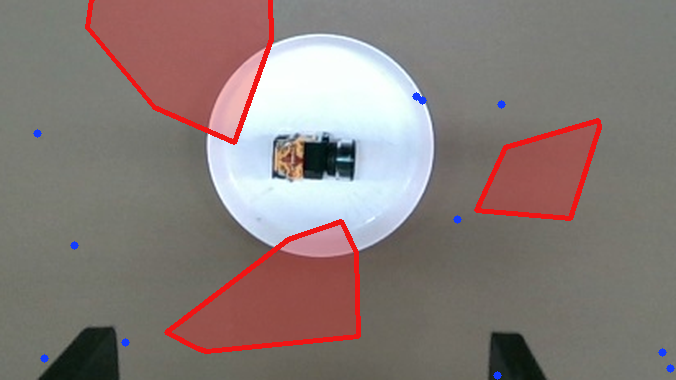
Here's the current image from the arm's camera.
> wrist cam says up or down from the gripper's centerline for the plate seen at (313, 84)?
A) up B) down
A
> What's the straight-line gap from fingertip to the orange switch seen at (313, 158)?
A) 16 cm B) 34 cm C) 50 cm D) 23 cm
B
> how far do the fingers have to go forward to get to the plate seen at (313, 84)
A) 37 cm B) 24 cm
A
